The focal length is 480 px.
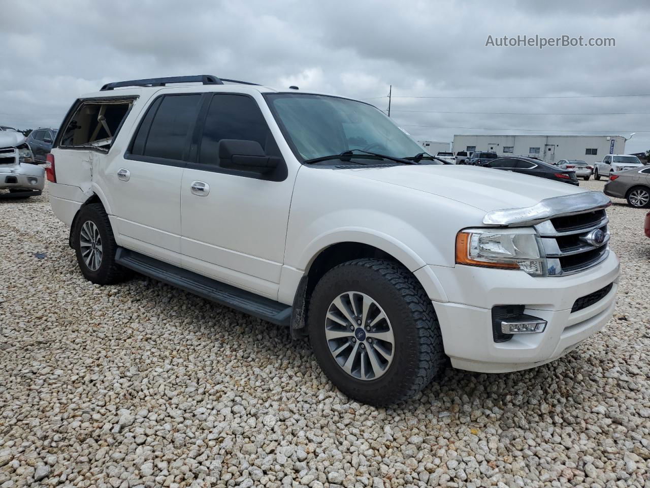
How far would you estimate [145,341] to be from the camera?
379 centimetres

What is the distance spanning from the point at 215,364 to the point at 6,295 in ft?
8.90

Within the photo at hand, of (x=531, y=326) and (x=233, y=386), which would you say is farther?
(x=233, y=386)

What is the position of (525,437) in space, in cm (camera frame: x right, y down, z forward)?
(113, 108, 271)

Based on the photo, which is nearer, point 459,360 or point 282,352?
point 459,360

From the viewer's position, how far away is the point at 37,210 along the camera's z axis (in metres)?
10.0

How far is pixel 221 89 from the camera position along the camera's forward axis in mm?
3732

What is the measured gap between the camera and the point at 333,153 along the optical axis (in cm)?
330

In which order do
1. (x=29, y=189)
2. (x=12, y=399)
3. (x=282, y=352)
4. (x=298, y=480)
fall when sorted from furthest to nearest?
(x=29, y=189) → (x=282, y=352) → (x=12, y=399) → (x=298, y=480)

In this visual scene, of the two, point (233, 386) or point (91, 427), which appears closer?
point (91, 427)

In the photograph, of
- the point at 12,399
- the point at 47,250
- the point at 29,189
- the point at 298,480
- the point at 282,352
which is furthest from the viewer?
the point at 29,189

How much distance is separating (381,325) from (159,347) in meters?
1.89

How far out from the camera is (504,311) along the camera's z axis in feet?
7.96

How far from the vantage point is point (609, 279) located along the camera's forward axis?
2826 millimetres

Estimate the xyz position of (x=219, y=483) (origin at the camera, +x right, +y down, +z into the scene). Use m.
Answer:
(-0.51, 1.15, 2.31)

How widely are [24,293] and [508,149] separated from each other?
50.8 meters

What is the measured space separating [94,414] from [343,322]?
5.08ft

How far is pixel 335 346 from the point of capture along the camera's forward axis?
296 centimetres

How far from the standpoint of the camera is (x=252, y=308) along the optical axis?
10.7 feet

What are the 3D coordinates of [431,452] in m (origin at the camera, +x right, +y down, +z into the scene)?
(0.57, 1.11, 2.57)

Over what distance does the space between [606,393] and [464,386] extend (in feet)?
3.05

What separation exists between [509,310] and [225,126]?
2.37 meters

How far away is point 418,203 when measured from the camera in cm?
258
